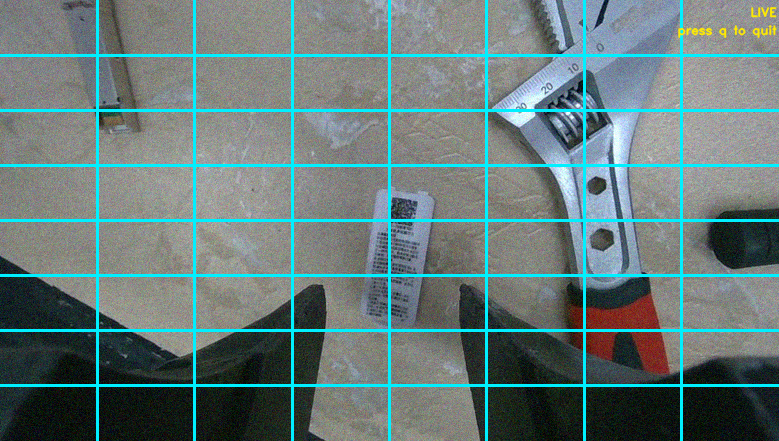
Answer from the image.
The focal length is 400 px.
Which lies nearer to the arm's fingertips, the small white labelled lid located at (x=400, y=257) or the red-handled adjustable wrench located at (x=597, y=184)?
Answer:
the small white labelled lid
